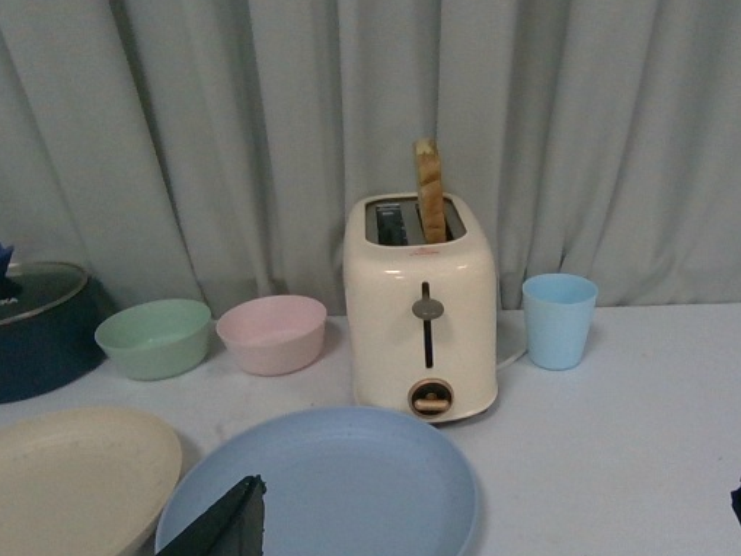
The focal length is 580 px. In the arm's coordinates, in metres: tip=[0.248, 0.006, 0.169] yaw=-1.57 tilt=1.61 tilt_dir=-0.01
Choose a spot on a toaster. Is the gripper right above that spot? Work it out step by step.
Toaster: pixel (421, 302)
Where the gripper would land: below the picture
Error right in the picture ~ -0.018 m
Error up in the picture ~ 0.344 m
Picture right, in the arm's axes = (cos(yaw), sin(yaw)) = (cos(-1.57), sin(-1.57)) = (0.001, -1.000)
Picture up, in the arm's axes = (-sin(yaw), cos(yaw)) = (1.000, 0.001)
Move = error right * picture right + error up * picture up = -0.018 * (0.001, -1.000) + 0.344 * (1.000, 0.001) = (0.344, 0.018) m
Goal = tip + move = (0.248, 0.006) + (0.344, 0.018) = (0.592, 0.024) m
Length of the move = sqrt(0.344**2 + 0.018**2) = 0.344 m
Lined up (within 0.02 m)? 0.344 >= 0.02, so no
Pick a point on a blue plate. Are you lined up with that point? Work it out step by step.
Blue plate: pixel (373, 494)
Where the gripper would land: below the picture
Error right in the picture ~ -0.061 m
Error up in the picture ~ 0.274 m
Picture right, in the arm's axes = (cos(yaw), sin(yaw)) = (cos(-1.57), sin(-1.57)) = (0.001, -1.000)
Picture up, in the arm's axes = (-sin(yaw), cos(yaw)) = (1.000, 0.001)
Move = error right * picture right + error up * picture up = -0.061 * (0.001, -1.000) + 0.274 * (1.000, 0.001) = (0.274, 0.061) m
Goal = tip + move = (0.248, 0.006) + (0.274, 0.061) = (0.522, 0.067) m
Length of the move = sqrt(0.274**2 + 0.061**2) = 0.281 m
Lined up (within 0.02 m)? 0.281 >= 0.02, so no
